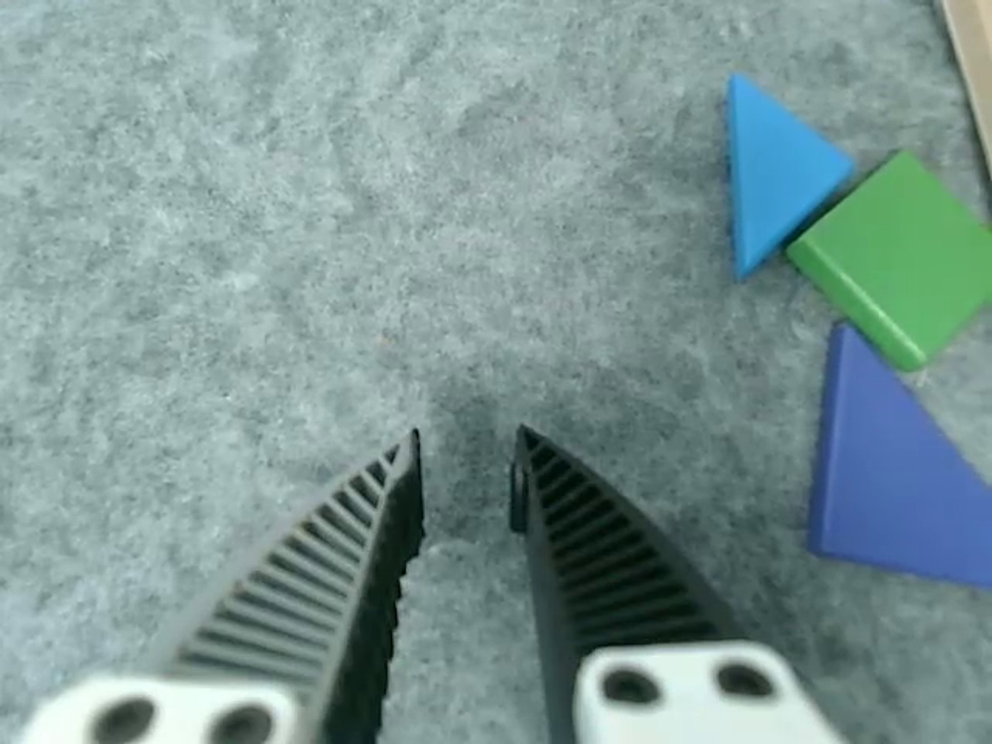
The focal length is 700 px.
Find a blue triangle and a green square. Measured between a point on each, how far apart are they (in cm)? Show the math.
Blue triangle: pixel (786, 169), depth ≈ 15.2 cm
Green square: pixel (901, 254), depth ≈ 14.3 cm
Difference in the image plane ≈ 2.8 cm
Depth difference = 15.2 − 14.3 = 0.9 cm
Distance = √(difference in the image plane² + depth difference²) = √(2.8² + 0.9²) = 2.9 cm
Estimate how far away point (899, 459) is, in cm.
13.8
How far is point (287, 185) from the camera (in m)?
0.169
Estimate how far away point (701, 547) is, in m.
0.145
